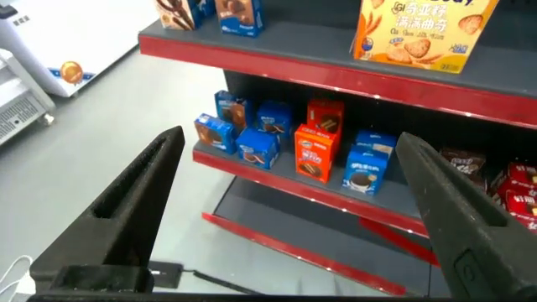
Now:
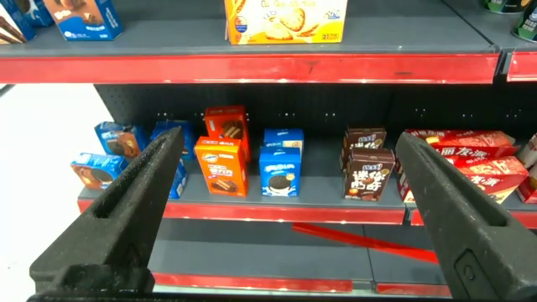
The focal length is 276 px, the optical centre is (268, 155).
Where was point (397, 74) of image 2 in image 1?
[509, 115]
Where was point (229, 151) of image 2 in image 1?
[324, 142]
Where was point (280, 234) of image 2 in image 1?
[346, 223]
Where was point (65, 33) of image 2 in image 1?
[222, 27]
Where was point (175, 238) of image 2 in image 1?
[253, 199]
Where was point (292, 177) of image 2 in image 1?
[374, 178]
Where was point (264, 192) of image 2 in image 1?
[344, 184]
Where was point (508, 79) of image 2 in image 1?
out of view
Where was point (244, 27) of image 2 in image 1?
[369, 46]
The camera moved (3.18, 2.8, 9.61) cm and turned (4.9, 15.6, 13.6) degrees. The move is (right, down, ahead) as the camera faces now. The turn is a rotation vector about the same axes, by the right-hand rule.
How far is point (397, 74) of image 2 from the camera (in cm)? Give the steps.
Match in image 1: (509, 115)
Lens distortion: small
With the camera's turn undone = (509, 115) rotated by (-4.9, -15.6, -13.6) degrees = (388, 105)
Parallax in y = 105 - 74 = 31 px
Pixels from centre = 105 - 155 = -50 px
Depth = (focal length × move down - pixels from centre × move ahead) / parallax = (276 × 2.8 - (-50) × 9.61) / 31 = (772.8 - (-480.5)) / 31 = 1253.3 / 31 = 40.4 cm
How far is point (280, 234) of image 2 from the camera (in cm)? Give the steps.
Match in image 1: (346, 223)
Lens distortion: small
With the camera's turn undone = (346, 223) rotated by (-4.9, -15.6, -13.6) degrees = (286, 234)
Parallax in x = 286 - 280 = 6 px, too small to triangulate
Depth by eye ≈ 112.8 cm
